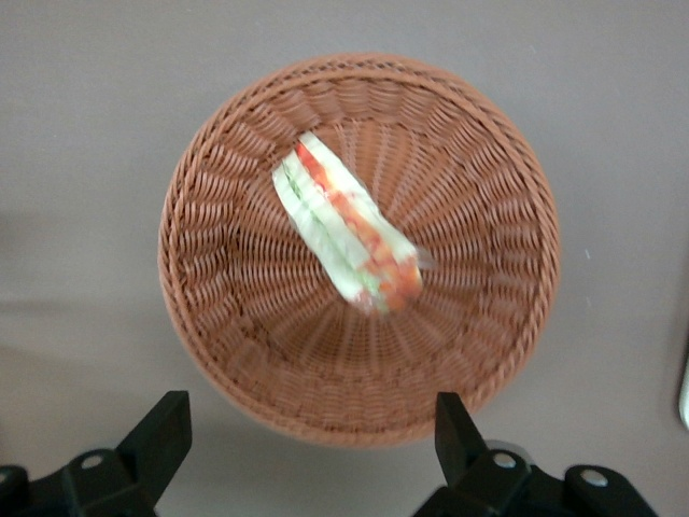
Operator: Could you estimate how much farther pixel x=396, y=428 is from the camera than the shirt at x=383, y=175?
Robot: no shirt in view
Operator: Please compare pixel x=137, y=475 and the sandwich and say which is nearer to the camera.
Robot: pixel x=137, y=475
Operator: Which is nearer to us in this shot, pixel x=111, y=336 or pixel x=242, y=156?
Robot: pixel x=242, y=156
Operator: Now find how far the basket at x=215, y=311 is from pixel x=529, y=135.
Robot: roughly 0.291m
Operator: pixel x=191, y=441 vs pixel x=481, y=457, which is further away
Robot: pixel x=191, y=441
